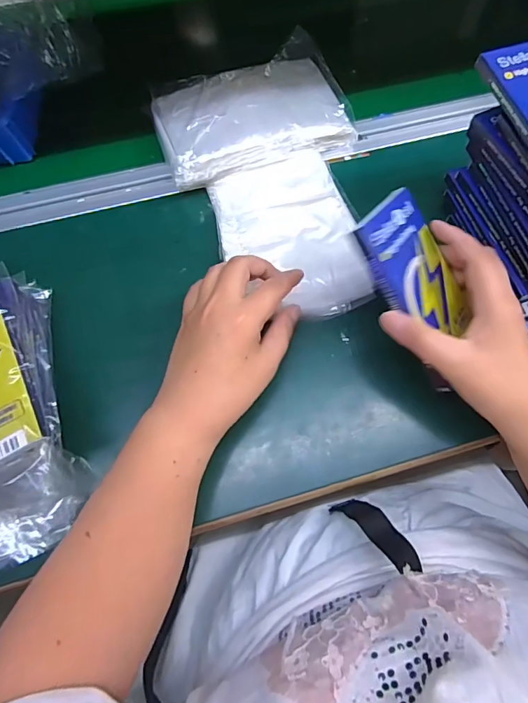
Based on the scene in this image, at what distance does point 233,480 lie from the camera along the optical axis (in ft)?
1.134

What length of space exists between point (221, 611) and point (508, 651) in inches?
9.45

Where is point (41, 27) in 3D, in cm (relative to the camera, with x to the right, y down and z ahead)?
(-18.4, -27.0, 33.5)

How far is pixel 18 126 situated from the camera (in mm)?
406

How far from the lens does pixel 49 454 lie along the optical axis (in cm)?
32.7

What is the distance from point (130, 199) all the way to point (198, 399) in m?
0.252

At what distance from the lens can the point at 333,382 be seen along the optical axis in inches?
14.25

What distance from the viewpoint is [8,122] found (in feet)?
1.293

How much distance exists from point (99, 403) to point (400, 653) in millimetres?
273

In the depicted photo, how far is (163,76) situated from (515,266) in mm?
728

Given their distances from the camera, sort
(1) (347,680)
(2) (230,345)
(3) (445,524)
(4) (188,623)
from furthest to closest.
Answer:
(4) (188,623), (3) (445,524), (2) (230,345), (1) (347,680)

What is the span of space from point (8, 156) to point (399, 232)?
395mm

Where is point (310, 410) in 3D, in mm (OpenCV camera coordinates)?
(39, 44, 358)

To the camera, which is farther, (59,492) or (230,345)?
(59,492)

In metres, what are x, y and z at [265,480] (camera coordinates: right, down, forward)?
(0.003, 0.093, 0.345)

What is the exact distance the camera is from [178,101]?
0.404 m

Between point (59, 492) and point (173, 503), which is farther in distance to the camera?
point (59, 492)

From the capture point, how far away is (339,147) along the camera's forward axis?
0.417m

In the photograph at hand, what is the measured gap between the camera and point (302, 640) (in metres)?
0.255

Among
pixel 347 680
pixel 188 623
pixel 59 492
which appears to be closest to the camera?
pixel 347 680

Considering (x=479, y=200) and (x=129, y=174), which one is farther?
(x=129, y=174)

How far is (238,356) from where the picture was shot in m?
0.293

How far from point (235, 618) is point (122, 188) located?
39.8 cm
